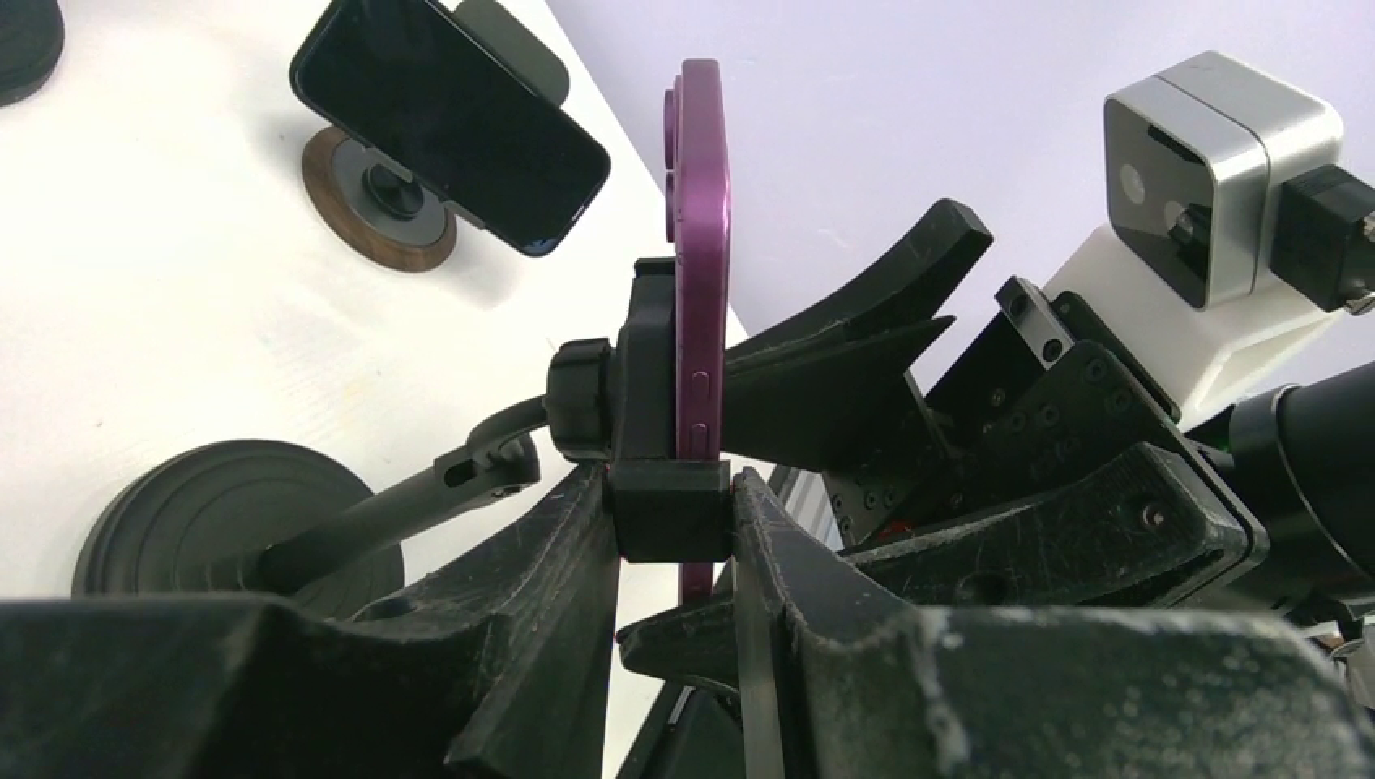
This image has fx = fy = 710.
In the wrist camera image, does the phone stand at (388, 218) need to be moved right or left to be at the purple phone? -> Right.
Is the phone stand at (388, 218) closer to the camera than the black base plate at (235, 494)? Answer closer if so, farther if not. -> Farther.
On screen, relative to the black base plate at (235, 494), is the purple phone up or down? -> Up.
